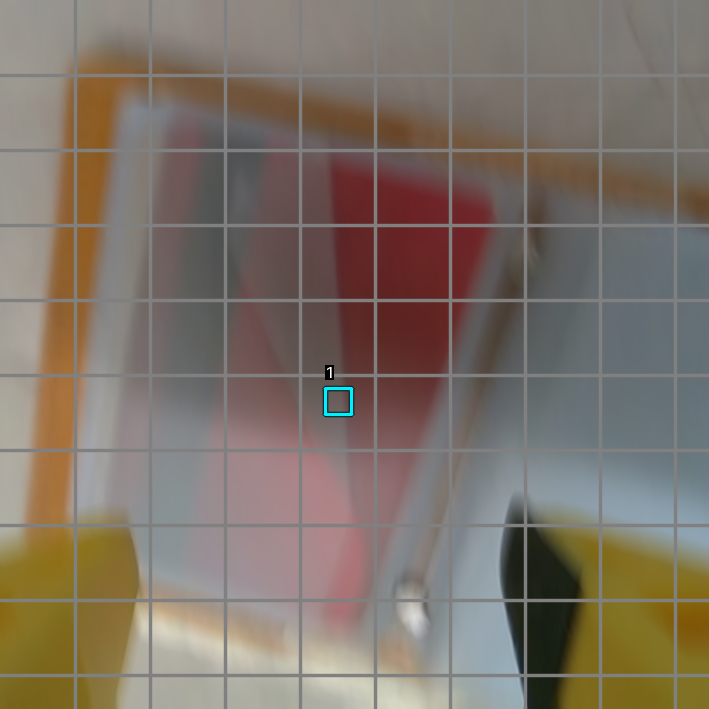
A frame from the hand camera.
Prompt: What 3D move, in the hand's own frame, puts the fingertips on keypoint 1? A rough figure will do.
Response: right: 0 cm, up: 1 cm, forward: 3 cm

